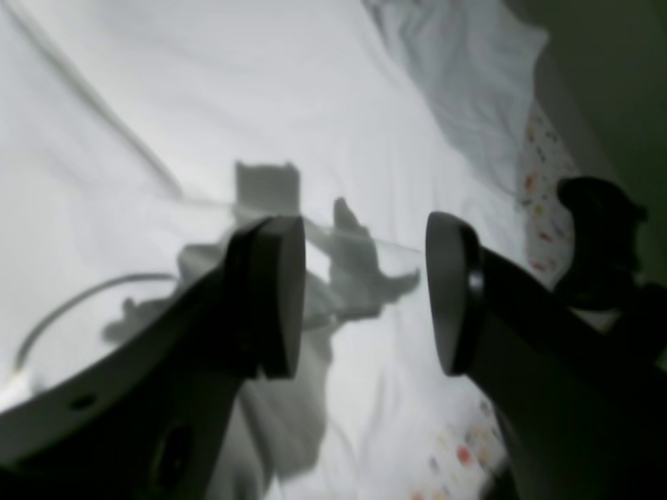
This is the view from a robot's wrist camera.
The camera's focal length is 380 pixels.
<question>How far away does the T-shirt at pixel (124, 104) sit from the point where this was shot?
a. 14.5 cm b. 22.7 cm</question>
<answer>b</answer>
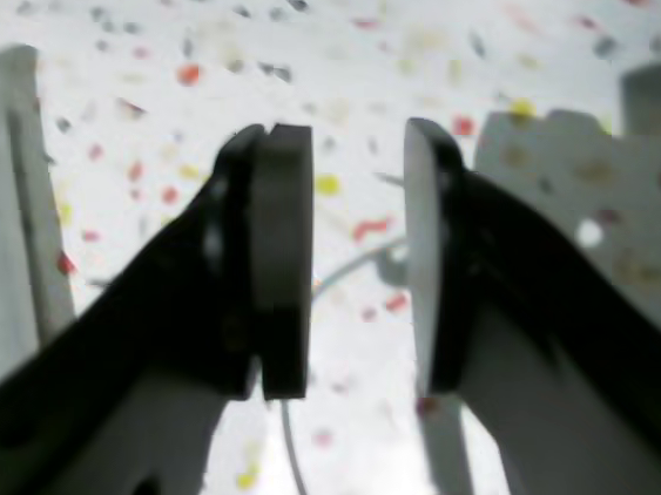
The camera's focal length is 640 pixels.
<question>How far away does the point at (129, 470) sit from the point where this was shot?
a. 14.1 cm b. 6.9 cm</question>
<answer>b</answer>
